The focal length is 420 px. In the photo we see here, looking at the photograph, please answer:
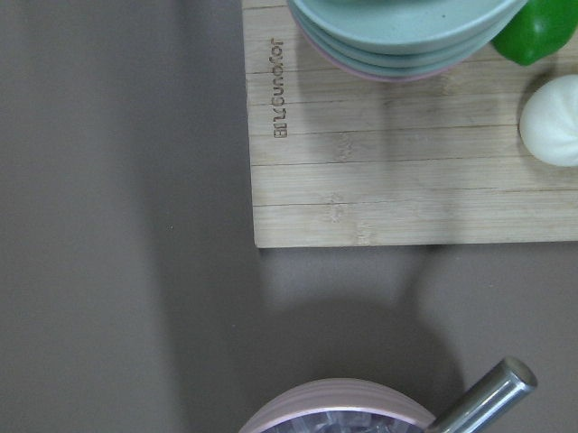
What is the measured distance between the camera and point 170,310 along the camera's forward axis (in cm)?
35.3

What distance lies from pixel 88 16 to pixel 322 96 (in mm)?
193

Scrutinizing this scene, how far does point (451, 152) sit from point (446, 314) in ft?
0.424

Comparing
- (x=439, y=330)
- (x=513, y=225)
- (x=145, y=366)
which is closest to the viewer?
(x=513, y=225)

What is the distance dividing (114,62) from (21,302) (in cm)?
22.2

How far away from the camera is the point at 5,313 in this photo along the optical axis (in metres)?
0.367

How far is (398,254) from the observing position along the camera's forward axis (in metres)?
0.331

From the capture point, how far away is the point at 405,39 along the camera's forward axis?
18.6 cm

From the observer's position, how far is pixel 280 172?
31.6 cm

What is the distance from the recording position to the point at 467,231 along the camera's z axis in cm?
31.3

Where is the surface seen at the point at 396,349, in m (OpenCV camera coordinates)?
(0.088, 0.111, 0.343)

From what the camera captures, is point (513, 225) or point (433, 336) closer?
point (513, 225)

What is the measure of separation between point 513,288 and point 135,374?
323 millimetres

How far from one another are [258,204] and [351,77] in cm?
11.6

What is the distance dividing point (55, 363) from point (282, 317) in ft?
0.684

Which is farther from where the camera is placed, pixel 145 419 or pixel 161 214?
pixel 145 419

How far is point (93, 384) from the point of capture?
1.211ft

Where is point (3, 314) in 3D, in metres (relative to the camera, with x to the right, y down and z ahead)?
(-0.253, 0.088, 0.367)

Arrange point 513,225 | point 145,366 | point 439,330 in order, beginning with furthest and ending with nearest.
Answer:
point 145,366, point 439,330, point 513,225

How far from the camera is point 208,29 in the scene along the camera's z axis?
12.44 inches

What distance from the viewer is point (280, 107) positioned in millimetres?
309

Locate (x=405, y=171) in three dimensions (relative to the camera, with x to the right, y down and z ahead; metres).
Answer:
(0.086, -0.032, 0.309)
